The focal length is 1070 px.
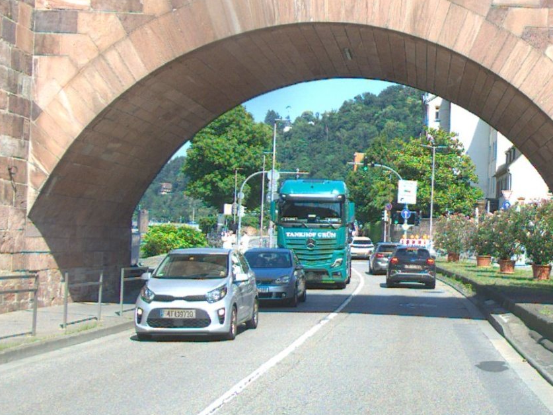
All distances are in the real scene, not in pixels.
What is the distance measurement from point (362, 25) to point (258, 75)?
16.7ft

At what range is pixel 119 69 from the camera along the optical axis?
21.5 metres

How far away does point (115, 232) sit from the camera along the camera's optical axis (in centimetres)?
2764

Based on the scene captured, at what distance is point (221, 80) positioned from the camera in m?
24.7

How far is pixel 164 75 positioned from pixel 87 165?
2.68m

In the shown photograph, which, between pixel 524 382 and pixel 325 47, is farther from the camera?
pixel 325 47

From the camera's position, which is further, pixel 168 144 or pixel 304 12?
pixel 168 144

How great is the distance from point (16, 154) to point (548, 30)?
34.1ft

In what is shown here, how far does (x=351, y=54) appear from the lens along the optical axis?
24.3 m

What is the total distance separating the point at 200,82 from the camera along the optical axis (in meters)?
24.0

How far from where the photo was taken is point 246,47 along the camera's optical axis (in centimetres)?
2238

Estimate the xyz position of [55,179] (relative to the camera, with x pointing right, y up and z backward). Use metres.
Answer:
(-4.34, 0.52, -22.08)

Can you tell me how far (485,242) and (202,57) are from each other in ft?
88.0

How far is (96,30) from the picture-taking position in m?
21.6

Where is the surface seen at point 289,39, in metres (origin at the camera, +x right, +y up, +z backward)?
(0.28, 3.31, -22.39)

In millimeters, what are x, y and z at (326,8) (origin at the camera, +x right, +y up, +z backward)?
(980, 3677, -20991)

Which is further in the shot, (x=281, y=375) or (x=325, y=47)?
(x=325, y=47)

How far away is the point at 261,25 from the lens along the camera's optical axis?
833 inches

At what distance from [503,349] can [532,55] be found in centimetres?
640

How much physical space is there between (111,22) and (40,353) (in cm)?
785

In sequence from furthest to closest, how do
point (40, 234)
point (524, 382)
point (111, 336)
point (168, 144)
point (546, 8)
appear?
1. point (168, 144)
2. point (40, 234)
3. point (546, 8)
4. point (111, 336)
5. point (524, 382)

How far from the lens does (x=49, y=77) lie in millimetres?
21713

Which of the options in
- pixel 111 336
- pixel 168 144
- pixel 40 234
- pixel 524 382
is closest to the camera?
pixel 524 382
